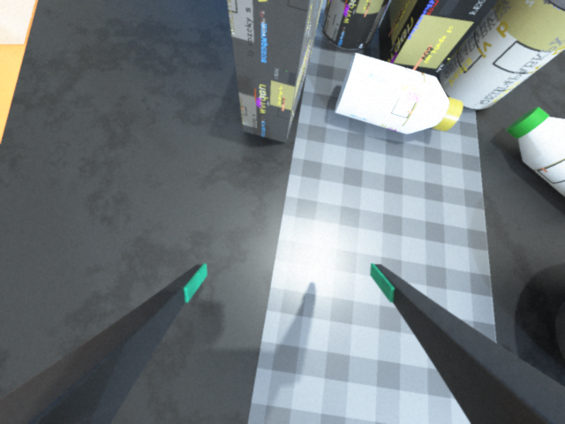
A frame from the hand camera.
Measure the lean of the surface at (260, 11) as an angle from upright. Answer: Roughly 0°.
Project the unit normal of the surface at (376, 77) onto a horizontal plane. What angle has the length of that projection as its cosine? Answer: Roughly 70°.
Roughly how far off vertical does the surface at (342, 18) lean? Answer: Roughly 0°.
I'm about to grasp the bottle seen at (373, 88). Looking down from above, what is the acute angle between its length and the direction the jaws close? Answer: Roughly 16°.
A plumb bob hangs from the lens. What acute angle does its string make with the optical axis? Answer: Roughly 17°.
